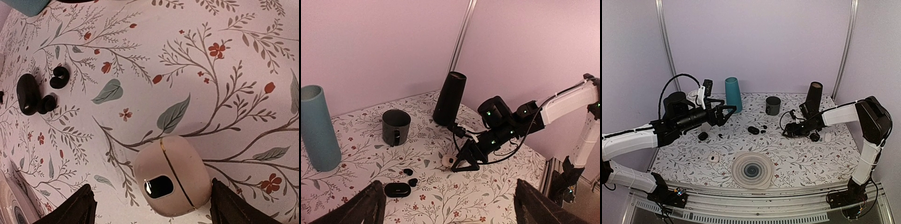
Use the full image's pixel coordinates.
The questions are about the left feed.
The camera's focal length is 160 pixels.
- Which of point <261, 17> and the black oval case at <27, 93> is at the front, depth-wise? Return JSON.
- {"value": "point <261, 17>"}
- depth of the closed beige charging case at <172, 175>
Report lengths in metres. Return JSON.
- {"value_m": 0.084}
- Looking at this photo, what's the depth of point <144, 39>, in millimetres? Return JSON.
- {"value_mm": 129}
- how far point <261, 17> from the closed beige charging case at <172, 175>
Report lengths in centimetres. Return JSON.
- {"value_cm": 13.9}
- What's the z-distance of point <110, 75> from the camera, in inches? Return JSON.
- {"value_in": 5.4}
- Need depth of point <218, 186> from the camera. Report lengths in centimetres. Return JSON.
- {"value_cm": 8.4}
